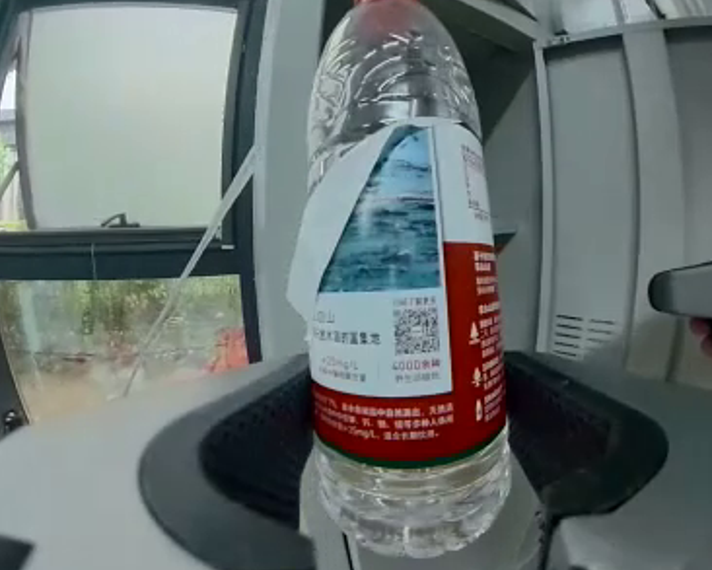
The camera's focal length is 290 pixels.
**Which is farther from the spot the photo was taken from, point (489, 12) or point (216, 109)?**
point (216, 109)

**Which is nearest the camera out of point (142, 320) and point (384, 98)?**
point (384, 98)

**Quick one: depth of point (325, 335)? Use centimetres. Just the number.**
10.3

